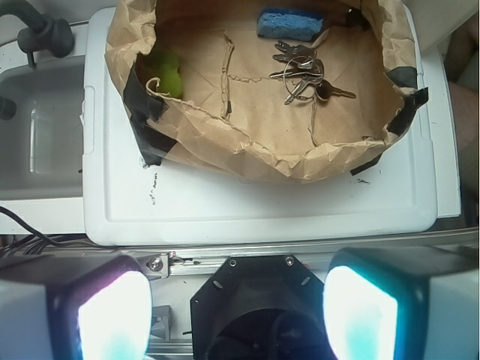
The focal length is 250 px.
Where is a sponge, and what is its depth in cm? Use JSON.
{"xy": [291, 22], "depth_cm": 26.7}
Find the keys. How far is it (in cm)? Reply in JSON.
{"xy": [301, 70], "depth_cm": 28.6}
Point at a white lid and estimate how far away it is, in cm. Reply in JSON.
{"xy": [256, 202], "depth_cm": 27.8}
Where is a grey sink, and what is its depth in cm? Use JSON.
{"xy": [37, 127], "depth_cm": 30.6}
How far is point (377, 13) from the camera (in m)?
0.21
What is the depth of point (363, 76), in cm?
28.0
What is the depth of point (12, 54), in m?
0.31
